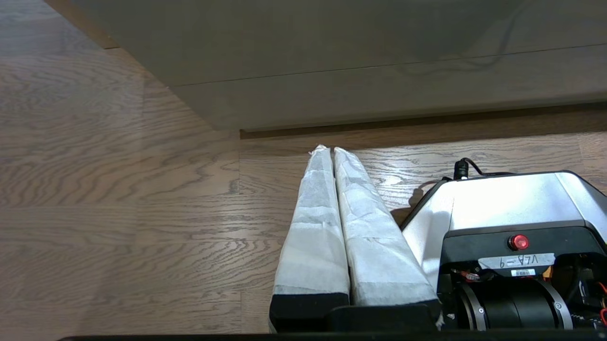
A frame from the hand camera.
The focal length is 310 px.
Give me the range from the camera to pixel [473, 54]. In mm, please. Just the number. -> 520
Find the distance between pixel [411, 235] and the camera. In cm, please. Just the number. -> 58.2
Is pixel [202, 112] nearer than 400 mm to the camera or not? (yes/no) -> No
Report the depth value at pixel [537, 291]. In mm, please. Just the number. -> 571
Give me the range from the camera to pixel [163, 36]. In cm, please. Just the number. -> 42.6
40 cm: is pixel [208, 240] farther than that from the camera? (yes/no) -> Yes
